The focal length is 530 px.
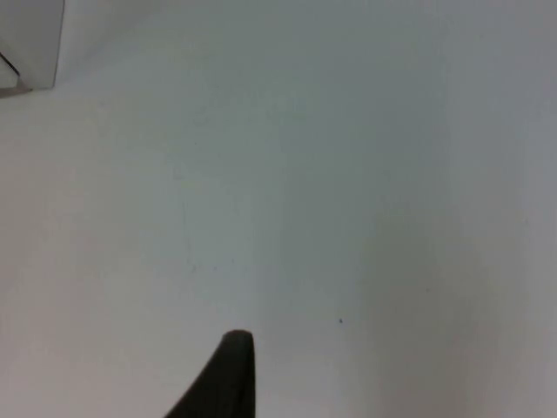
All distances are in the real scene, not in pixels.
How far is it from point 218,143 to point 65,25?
19.5 centimetres

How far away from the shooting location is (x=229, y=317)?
37.5 centimetres

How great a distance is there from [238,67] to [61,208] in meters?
0.185

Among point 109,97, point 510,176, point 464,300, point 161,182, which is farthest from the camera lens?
point 109,97

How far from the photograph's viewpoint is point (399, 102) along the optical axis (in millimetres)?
419

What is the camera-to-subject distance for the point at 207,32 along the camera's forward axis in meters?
0.465

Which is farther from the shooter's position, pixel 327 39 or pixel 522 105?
pixel 327 39

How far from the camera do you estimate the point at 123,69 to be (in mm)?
462

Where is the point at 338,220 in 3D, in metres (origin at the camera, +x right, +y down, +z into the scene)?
(0.045, -0.003, 0.391)

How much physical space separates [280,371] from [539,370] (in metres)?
0.165

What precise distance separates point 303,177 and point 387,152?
6.7 centimetres

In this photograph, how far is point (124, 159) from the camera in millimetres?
430

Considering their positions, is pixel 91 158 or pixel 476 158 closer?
pixel 476 158

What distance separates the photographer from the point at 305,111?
1.399 feet

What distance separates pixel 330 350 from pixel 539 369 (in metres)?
0.132

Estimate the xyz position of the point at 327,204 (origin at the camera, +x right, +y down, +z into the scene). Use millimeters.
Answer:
(38, -15, 396)

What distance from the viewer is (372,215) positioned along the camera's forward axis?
38.9 cm

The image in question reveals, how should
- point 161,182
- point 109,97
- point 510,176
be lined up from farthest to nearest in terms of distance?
point 109,97, point 161,182, point 510,176

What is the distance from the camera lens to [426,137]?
0.406m

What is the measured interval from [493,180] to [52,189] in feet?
1.113

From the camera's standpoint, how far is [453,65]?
425mm

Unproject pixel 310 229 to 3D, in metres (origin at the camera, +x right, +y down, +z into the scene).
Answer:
(0.024, 0.004, 0.391)

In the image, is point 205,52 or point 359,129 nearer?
point 359,129
